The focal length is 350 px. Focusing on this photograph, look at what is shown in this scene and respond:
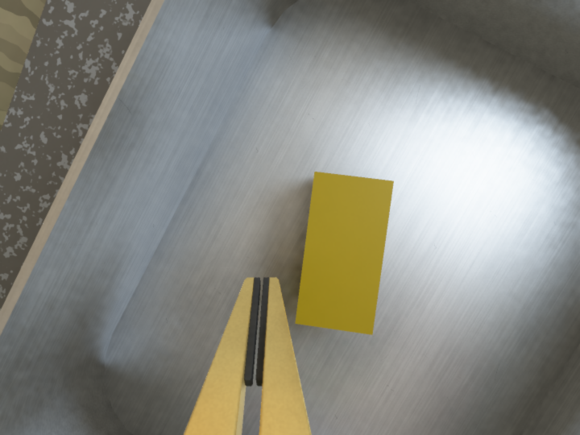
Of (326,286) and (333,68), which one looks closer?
(326,286)

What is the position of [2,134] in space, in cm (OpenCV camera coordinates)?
(-15.6, -4.5, 19.1)

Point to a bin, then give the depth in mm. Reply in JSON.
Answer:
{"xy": [236, 207], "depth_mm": 181}

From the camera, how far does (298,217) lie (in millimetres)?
179

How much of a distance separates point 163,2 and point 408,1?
12.8 centimetres

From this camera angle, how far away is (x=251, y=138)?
17.9 centimetres

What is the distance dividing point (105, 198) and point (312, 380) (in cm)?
13.4

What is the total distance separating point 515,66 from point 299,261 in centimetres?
14.1

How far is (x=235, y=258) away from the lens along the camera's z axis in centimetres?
18.2

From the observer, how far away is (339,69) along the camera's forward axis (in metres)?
0.174

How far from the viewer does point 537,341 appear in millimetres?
173

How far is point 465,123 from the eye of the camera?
0.561 ft

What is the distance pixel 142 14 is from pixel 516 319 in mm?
245

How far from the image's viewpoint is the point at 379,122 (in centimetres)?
17.4

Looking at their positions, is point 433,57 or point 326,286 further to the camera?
point 433,57

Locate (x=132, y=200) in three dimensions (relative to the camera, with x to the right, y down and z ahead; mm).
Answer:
(-60, -6, 134)

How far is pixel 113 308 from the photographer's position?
0.172m

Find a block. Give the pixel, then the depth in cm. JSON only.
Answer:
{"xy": [344, 252], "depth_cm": 14.3}

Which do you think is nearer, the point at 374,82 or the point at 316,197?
the point at 316,197
